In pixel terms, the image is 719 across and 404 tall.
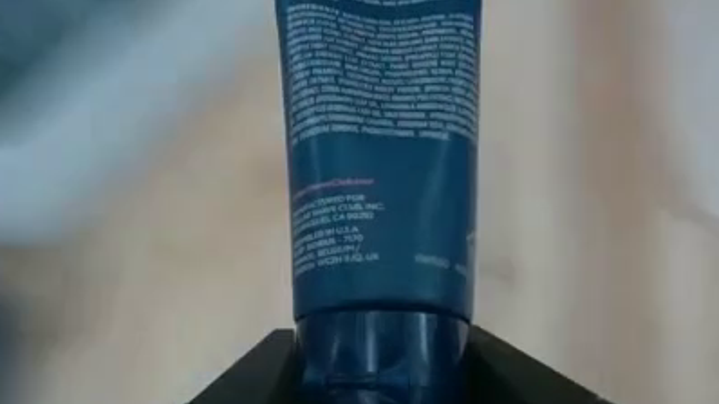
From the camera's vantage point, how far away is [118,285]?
0.22 m

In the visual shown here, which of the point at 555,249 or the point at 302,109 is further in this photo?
the point at 555,249

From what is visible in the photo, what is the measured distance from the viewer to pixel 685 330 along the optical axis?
197mm

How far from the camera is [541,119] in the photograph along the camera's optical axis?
23.6 cm

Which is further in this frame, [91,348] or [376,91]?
[91,348]

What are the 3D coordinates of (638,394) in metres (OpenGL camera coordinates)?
(0.090, -0.062, -0.190)

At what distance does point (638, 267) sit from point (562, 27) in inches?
4.23

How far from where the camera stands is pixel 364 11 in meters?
0.11

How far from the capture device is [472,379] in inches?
3.59

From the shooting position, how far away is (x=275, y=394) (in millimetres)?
77

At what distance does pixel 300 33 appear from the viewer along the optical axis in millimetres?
110

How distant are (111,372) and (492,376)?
0.541 feet

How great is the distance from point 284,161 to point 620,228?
0.13m

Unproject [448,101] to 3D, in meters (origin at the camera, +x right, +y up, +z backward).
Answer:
(0.015, 0.017, -0.102)

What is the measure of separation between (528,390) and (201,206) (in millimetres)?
176

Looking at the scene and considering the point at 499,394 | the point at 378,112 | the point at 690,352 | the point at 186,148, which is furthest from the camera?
the point at 186,148

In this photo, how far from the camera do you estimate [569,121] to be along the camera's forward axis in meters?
0.23

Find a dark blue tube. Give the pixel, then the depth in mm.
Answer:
[376,125], 102 mm
